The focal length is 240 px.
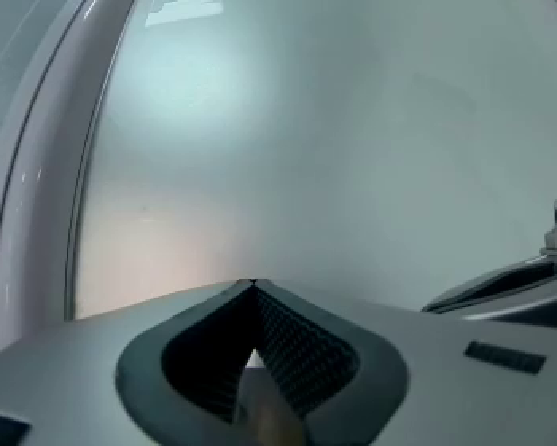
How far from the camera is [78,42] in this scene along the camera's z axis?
0.130 metres

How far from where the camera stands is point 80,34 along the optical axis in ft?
0.429

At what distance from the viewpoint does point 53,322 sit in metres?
0.126

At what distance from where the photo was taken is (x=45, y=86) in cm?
11.9

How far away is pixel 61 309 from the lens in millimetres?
132

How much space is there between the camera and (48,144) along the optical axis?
0.393 ft

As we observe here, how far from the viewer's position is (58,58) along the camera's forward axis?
0.123 metres

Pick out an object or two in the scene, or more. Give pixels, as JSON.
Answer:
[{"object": "pale glass door", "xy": [349, 110]}]
